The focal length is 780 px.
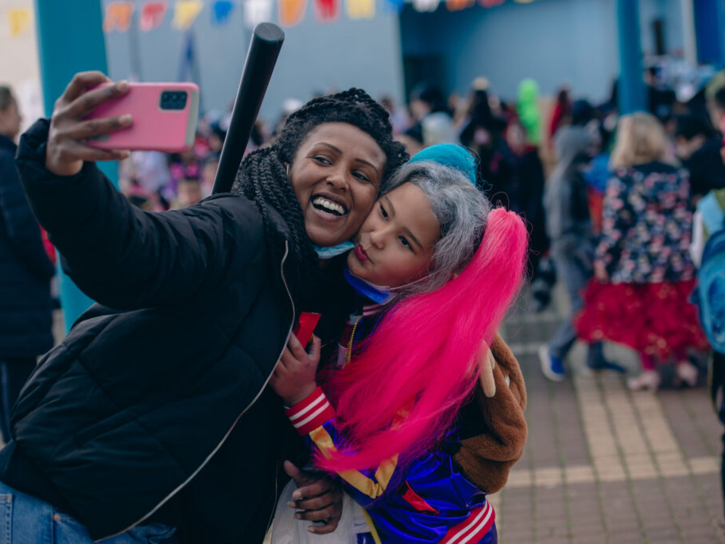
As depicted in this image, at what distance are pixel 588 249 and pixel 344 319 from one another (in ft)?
13.8

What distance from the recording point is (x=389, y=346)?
2.03m

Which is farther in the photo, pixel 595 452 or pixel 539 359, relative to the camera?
pixel 539 359

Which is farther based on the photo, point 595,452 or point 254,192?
point 595,452

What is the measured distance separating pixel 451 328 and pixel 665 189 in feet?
12.7

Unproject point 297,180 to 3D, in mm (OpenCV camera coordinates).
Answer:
(-170, -239, 2061)

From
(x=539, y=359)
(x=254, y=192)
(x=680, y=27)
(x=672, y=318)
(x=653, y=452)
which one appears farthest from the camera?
(x=680, y=27)

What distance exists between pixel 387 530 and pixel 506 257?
2.68 feet

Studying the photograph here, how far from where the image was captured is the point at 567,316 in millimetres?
7590

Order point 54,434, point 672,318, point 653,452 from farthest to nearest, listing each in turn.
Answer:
point 672,318 > point 653,452 > point 54,434

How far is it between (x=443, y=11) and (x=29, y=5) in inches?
521

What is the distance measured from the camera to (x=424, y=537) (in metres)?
2.10

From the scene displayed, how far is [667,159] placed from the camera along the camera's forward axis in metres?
5.55

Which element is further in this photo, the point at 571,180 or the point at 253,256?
the point at 571,180

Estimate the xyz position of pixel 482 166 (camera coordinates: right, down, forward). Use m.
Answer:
(1.06, -0.93, 6.95)

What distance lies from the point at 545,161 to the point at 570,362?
873 cm

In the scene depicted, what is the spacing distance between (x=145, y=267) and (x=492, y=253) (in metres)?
0.99

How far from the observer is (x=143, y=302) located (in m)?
1.42

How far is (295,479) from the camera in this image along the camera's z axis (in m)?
2.08

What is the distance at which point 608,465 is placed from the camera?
4388 mm

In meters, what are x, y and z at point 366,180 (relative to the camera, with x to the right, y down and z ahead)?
(0.01, -0.25, 2.16)

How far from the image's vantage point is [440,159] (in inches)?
87.5

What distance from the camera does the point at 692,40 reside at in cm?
2017
